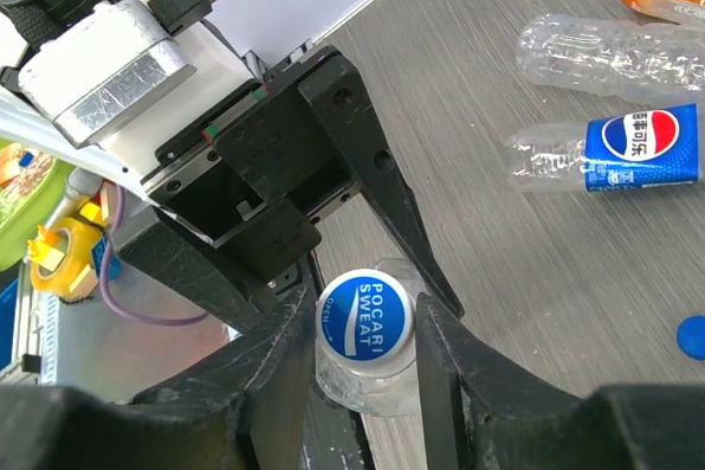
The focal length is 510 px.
If I put my fingers on the right side of the blue-and-white bottle cap at <364, 302>, from the camera's view, are they between the blue-and-white bottle cap at <364, 302> and the plain blue cap at <703, 337>?
=> yes
If the column index for the blue-and-white bottle cap at <364, 302> were accidentally copied from the plain blue cap at <703, 337>, would it be too large or too small, with columns numbered left to right?
=> too large
Assuming they are the same real size, which would fill less of this camera's frame, the blue-and-white bottle cap at <364, 302> or the plain blue cap at <703, 337>?
=> the plain blue cap
